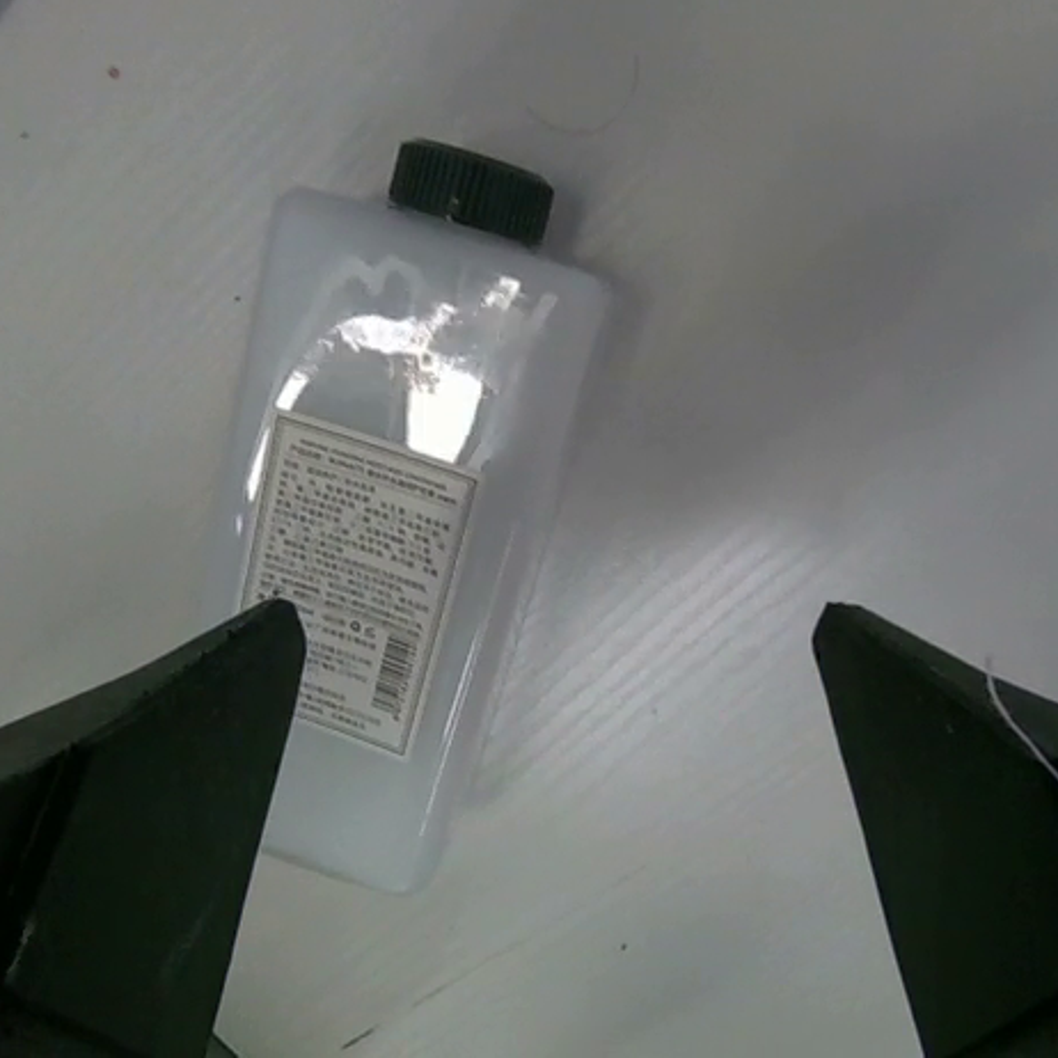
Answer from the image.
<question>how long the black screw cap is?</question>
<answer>around 34mm</answer>
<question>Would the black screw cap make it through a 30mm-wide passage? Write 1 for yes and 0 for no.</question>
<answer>1</answer>
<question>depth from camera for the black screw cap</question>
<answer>Approximately 192mm.</answer>
